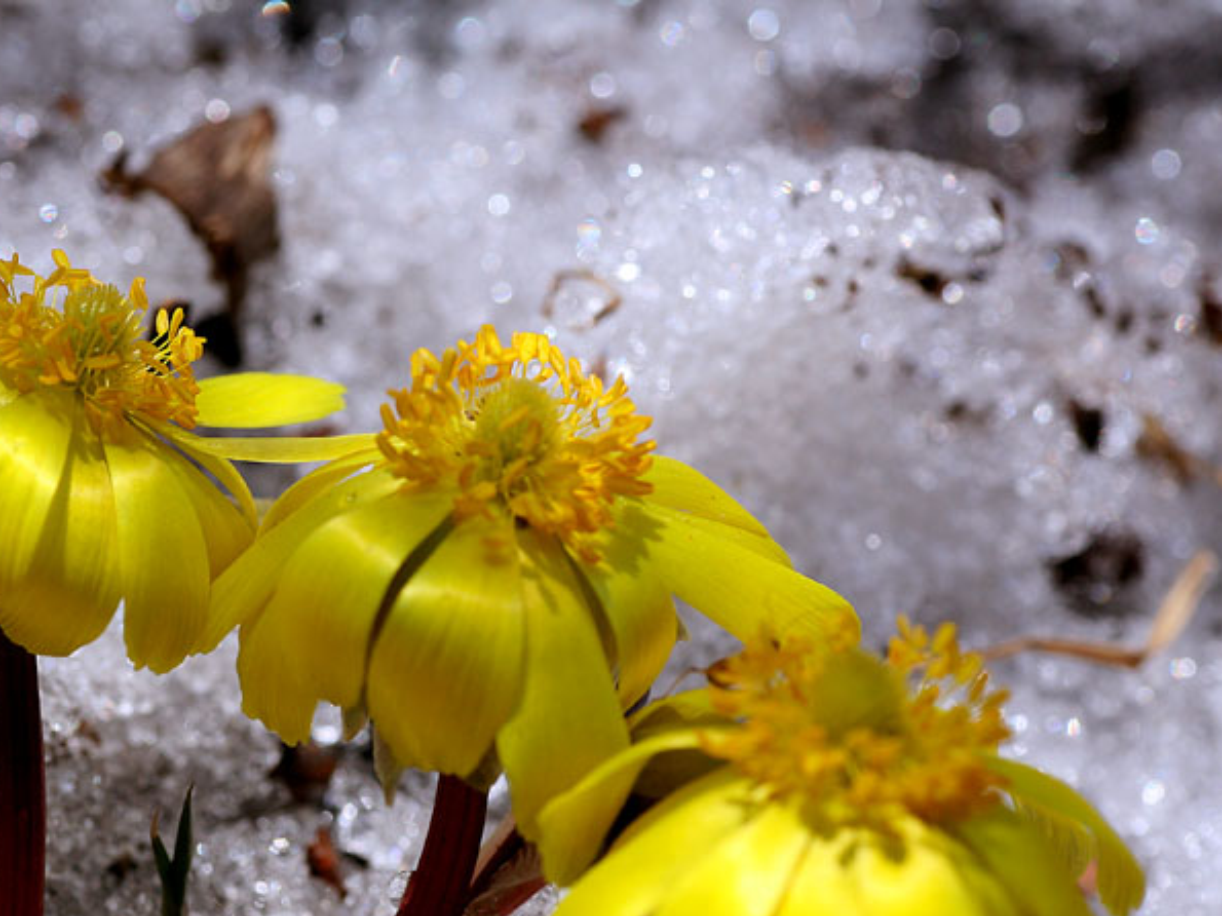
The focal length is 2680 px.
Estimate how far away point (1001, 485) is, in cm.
28.9
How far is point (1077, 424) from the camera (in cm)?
29.2
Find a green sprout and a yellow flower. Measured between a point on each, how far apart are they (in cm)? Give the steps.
Green sprout: at (175, 904), depth ≈ 21.9 cm
Yellow flower: at (495, 574), depth ≈ 17.8 cm
Offset across the image ≈ 3.4 cm
Depth offset = 21.9 - 17.8 = 4.1 cm
Distance = sqrt(offset across the image^2 + depth offset^2) = sqrt(3.4^2 + 4.1^2) = 5.3 cm
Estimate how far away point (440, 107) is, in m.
0.320
